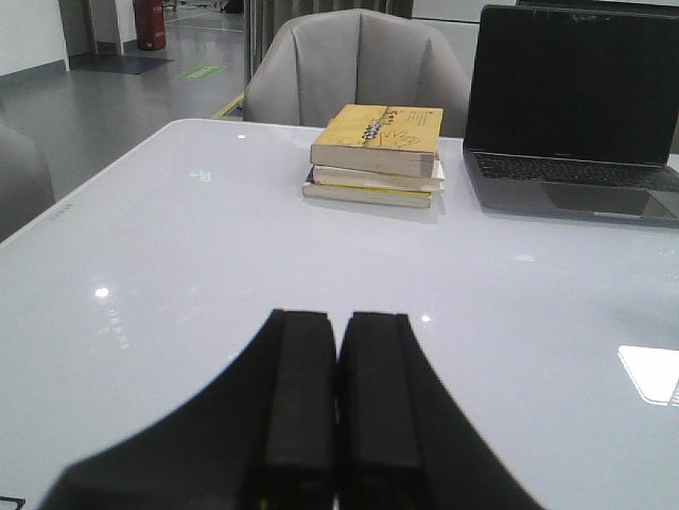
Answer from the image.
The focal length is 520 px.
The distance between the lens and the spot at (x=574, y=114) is 76.8 cm.
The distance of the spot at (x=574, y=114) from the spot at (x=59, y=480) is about 82.5 cm.
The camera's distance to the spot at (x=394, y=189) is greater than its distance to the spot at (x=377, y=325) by 50.6 cm.
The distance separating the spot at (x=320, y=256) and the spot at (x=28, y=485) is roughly 29.3 cm.
